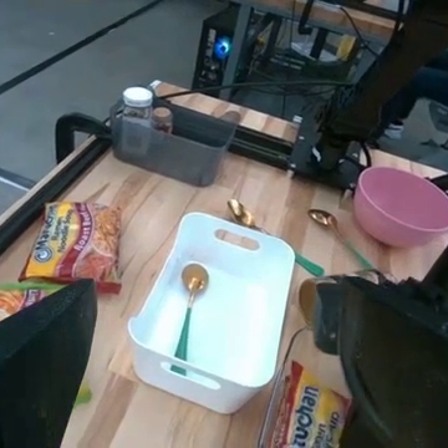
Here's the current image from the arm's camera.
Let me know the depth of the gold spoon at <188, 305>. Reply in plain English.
I'd estimate 48.0 cm.
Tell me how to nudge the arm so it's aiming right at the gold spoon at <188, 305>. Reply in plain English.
The offset is 1.1 cm to the left and 19.5 cm down.
